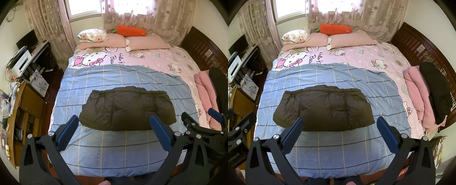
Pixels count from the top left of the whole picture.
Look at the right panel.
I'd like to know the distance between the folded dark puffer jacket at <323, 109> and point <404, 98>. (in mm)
727 mm
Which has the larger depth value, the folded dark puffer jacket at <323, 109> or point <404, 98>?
Point <404, 98>
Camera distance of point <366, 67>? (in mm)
827 mm
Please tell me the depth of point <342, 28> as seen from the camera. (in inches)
40.3 in
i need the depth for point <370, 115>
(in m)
0.480 m
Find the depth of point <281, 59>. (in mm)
861 mm
